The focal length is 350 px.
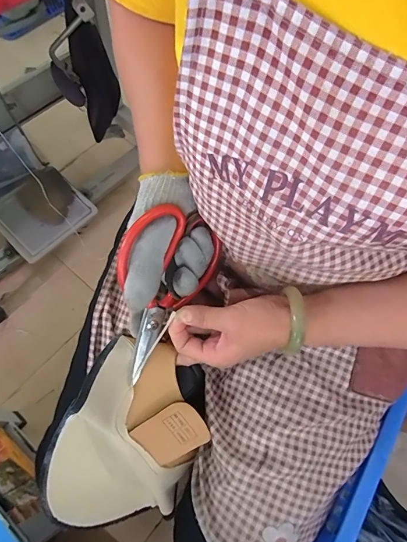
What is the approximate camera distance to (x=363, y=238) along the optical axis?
0.738 ft

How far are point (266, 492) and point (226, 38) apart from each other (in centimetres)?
38.7

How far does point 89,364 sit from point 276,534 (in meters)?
0.25

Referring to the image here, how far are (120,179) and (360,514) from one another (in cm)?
108.7

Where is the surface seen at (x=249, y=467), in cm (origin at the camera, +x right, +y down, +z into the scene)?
(4.5, 19.5, 35.7)

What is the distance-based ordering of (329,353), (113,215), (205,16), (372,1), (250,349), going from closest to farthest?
(372,1)
(205,16)
(250,349)
(329,353)
(113,215)

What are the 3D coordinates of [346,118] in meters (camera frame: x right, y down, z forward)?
(0.076, -0.081, 0.188)

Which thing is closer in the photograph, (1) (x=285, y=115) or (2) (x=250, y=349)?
(1) (x=285, y=115)

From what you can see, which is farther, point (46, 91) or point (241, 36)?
point (46, 91)

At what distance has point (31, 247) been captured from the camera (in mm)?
1012

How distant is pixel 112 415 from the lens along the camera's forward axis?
1.191 feet

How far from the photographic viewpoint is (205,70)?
20.6 cm

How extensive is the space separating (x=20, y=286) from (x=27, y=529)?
0.69 m

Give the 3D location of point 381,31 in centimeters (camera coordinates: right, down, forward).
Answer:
(8.2, -11.1, 16.4)

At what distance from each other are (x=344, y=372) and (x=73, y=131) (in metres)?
1.32

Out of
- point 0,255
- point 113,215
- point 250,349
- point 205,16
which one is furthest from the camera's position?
point 113,215

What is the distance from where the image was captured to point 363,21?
0.540 feet

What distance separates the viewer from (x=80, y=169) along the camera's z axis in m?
1.29

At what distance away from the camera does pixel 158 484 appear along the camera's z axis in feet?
1.30

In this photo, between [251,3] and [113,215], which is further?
[113,215]

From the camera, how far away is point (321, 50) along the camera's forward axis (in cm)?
17.5

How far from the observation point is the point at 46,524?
0.56m

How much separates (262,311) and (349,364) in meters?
0.13
